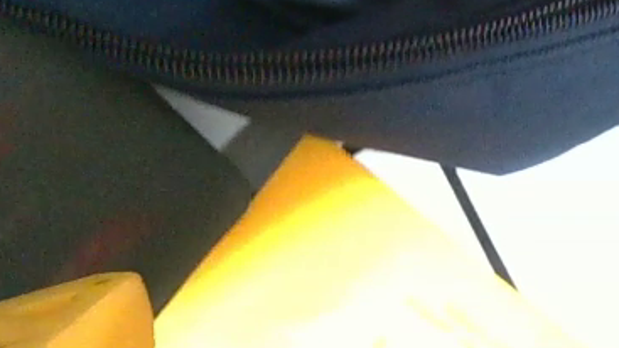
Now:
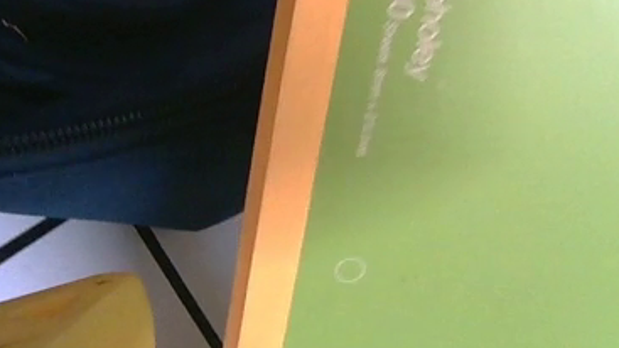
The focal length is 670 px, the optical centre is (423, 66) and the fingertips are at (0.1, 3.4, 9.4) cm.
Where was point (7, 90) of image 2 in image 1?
[299, 8]
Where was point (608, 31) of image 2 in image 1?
out of view
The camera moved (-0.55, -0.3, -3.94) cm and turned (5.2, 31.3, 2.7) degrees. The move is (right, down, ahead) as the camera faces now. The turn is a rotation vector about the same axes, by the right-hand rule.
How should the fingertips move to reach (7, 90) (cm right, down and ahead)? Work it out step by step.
Same point in image 1: (299, 8)
Lens distortion: small
Corrected for the turn = (299, 8) rotated by (-5.2, -31.3, -2.7) degrees = (-176, 80)
Disparity in x = -176 − 7 = -183 px
Pixels from centre = -176 − 423 = -599 px
Depth = (focal length × move right − pixels from centre × move ahead) ÷ disparity = (670 × (-0.55) − (-599) × (-3.94)) ÷ (-183) = (-368.5 − 2360.06) ÷ (-183) = -2728.56 ÷ (-183) = 14.9 cm
Right of the camera ≈ -9.4 cm
Down from the camera ≈ 0.5 cm
From the fingertips = (right, down, depth) − fingertips = (-9.4, 0.5, 14.9) − (0.1, 3.4, 9.4) = (-9.5, -2.9, 5.5) cm
If I closed now, would that point be between the fingertips? no
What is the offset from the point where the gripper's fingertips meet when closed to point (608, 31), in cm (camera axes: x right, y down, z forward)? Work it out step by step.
Same point in image 1: out of view, so can't triangulate
Estimated depth ≈ 13.5 cm
Right of the camera = (x − centre x) × depth ÷ focal length = (608 − 423) × 13.5 ÷ 670 = 3.7 cm
Down from the camera = (y − centre y) × depth ÷ focal length = (31 − 66) × 13.5 ÷ 670 = -0.7 cm
From the fingertips = (right, down, depth) − fingertips = (3.7, -0.7, 13.5) − (0.1, 3.4, 9.4) = (3.6, -4.1, 4.1) cm
If I closed now, would that point be between the fingertips? no
